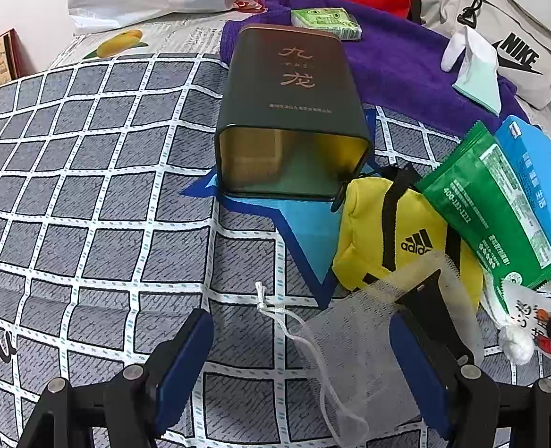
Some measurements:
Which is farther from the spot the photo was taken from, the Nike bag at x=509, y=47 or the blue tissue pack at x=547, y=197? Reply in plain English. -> It's the Nike bag.
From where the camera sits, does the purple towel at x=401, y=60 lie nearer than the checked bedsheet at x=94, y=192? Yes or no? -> No
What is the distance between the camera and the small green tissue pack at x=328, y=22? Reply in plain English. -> It's 0.270 meters away.
